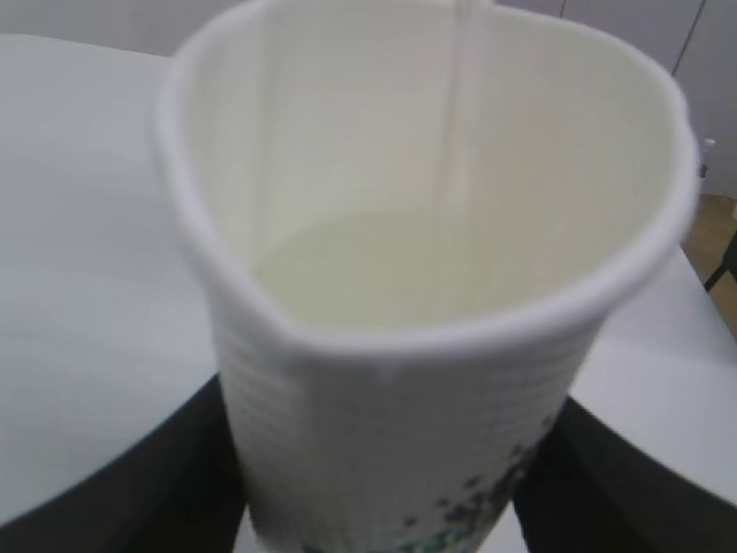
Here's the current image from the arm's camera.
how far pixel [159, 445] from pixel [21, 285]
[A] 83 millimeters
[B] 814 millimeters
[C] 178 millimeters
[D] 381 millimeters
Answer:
C
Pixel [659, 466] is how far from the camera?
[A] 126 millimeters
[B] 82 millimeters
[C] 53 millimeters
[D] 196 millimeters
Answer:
B
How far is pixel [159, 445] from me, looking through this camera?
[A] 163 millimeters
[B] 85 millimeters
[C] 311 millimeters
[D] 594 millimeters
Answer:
B
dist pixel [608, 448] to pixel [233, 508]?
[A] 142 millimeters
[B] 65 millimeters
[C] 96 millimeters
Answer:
B
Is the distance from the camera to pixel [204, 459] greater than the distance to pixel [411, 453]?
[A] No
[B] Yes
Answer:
B
